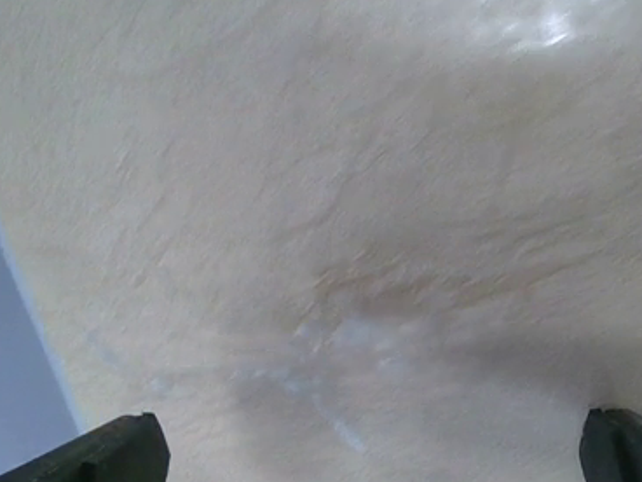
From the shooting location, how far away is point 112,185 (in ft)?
0.560

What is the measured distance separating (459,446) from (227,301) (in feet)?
0.197

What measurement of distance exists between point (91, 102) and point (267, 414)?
7.8 centimetres

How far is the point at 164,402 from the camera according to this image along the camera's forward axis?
188mm

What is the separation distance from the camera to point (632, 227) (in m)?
0.127

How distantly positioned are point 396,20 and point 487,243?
43mm

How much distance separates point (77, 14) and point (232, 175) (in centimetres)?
4.4

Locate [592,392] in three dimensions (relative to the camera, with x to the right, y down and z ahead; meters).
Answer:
(0.054, 0.030, 0.141)

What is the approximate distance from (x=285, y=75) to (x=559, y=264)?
0.062 metres

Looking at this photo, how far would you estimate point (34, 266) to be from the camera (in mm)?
189

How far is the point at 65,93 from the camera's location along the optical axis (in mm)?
167

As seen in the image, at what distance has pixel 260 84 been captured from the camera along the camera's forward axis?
14.8 centimetres

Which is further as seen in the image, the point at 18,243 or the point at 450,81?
the point at 18,243

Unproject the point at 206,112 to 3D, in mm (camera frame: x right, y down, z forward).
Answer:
(-22, -25, 155)

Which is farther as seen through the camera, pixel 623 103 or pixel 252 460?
pixel 252 460

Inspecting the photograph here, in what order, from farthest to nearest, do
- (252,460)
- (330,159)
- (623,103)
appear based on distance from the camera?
(252,460)
(330,159)
(623,103)

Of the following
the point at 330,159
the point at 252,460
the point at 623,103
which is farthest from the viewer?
the point at 252,460

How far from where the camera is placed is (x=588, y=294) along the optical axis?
134 mm

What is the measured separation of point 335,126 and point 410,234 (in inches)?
0.98

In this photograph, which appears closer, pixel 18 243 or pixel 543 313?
pixel 543 313

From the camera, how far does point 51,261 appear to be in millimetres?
186

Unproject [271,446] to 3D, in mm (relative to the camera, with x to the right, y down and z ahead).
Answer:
(-11, 49, 180)

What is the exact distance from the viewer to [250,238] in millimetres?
161
